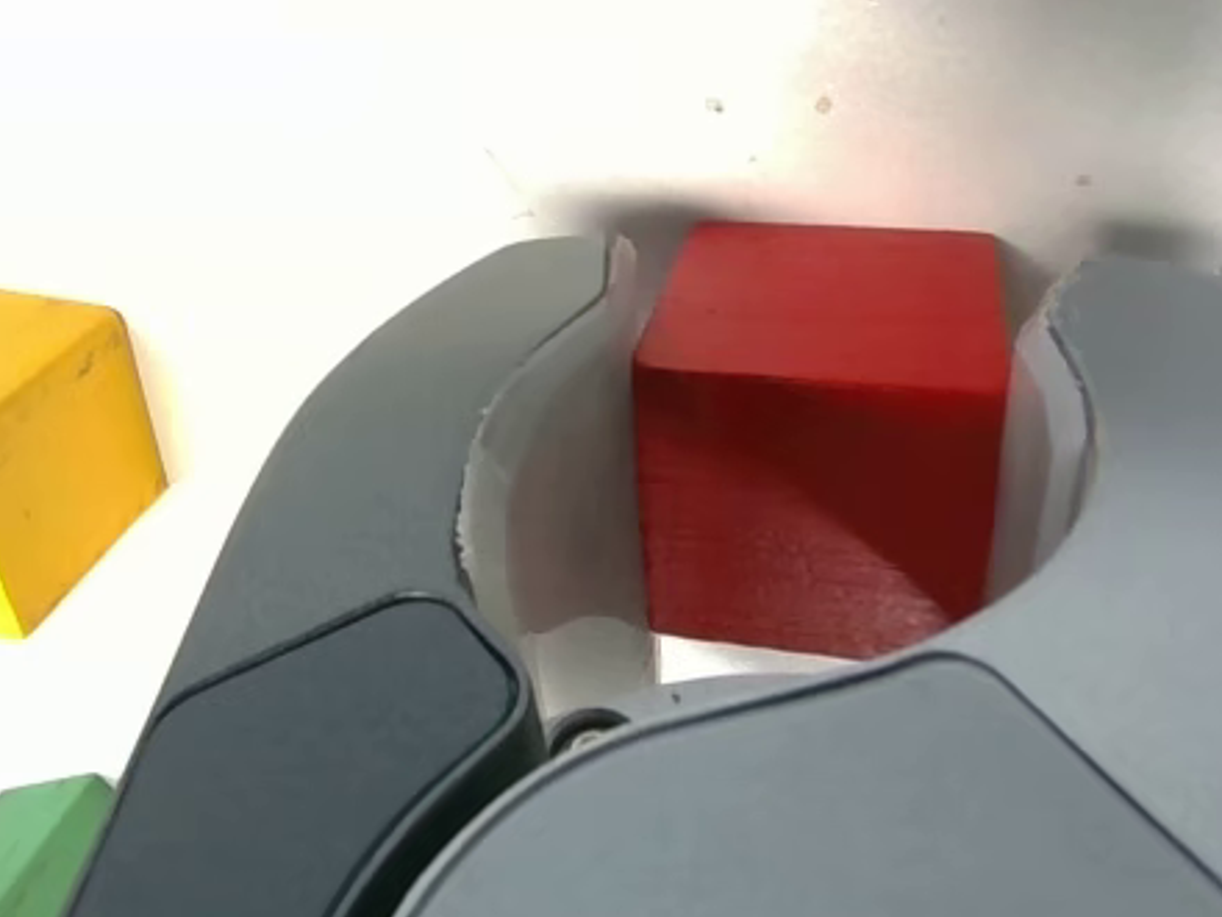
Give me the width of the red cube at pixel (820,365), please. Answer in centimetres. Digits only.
3.8
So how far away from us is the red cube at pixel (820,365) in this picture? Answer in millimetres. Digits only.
114
